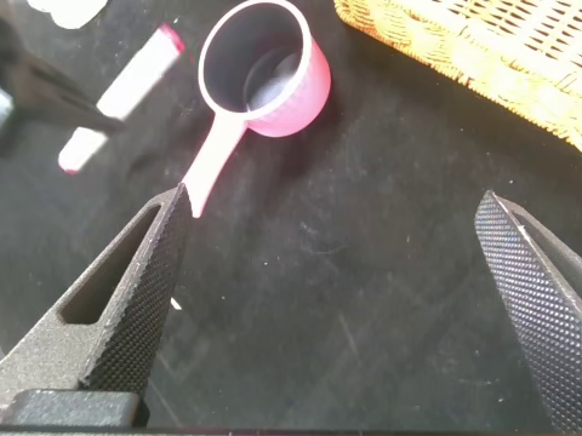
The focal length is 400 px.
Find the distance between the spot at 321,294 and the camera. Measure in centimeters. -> 28.2 cm
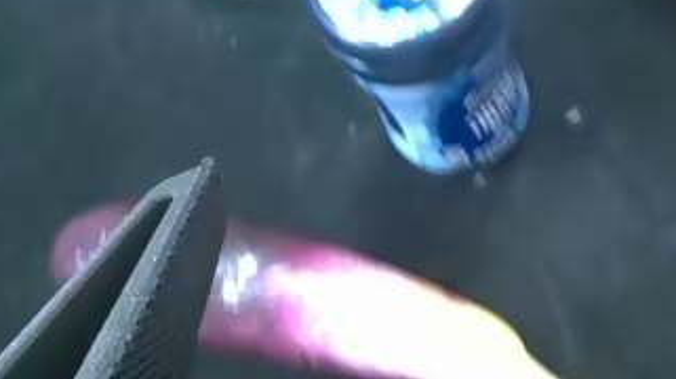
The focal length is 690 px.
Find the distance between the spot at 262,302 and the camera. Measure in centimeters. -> 19.1 cm
